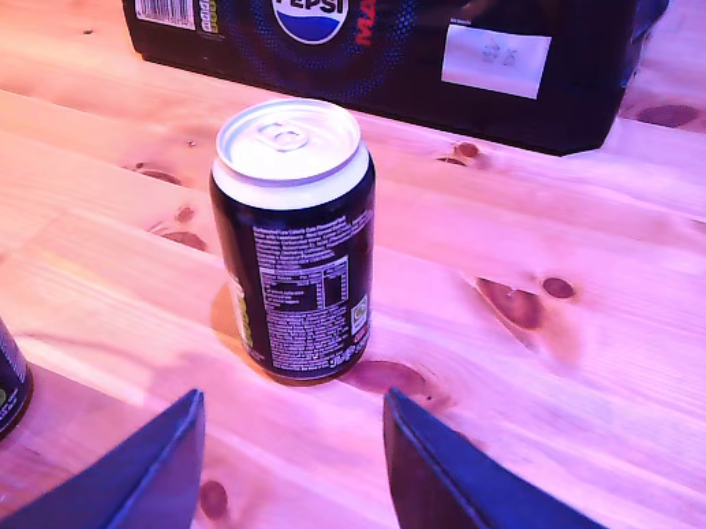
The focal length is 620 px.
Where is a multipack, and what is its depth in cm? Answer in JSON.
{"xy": [411, 32], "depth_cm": 39.5}
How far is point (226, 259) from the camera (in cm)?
25.4
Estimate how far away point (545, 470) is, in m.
0.249
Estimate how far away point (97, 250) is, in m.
0.368
